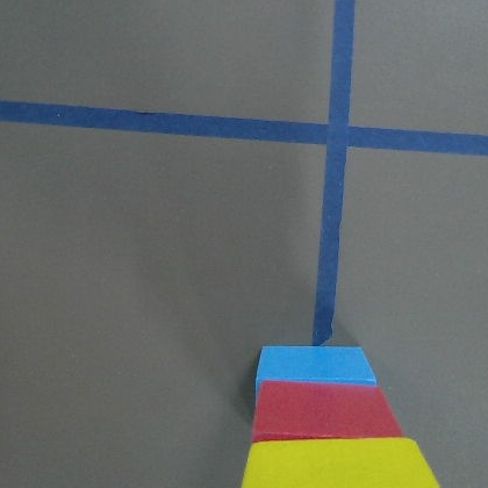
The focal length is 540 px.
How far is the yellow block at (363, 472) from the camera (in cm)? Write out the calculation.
Physical span ~ 5.1 cm
Edge pixels: (245, 472), (431, 472)
Span in pixels = 431 - 245 = 186 px
Depth = focal length * physical span / span in pixels = 540 * 5.1 / 186 = 14.8 cm
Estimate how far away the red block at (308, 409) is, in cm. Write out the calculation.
Physical span ~ 4.9 cm
Edge pixels: (256, 412), (389, 406)
Span in pixels = sqrt((389 - 256)**2 + (412 - 406)**2) = 133 px
Depth = focal length * physical span / span in pixels = 540 * 4.9 / 133 = 19.9 cm
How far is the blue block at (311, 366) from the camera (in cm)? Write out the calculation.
Physical span ~ 5.1 cm
Edge pixels: (257, 371), (367, 361)
Span in pixels = sqrt((367 - 257)**2 + (371 - 361)**2) = 110 px
Depth = focal length * physical span / span in pixels = 540 * 5.1 / 110 = 25.0 cm
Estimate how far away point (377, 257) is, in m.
0.268
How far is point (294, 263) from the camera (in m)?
0.267
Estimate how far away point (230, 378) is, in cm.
27.1
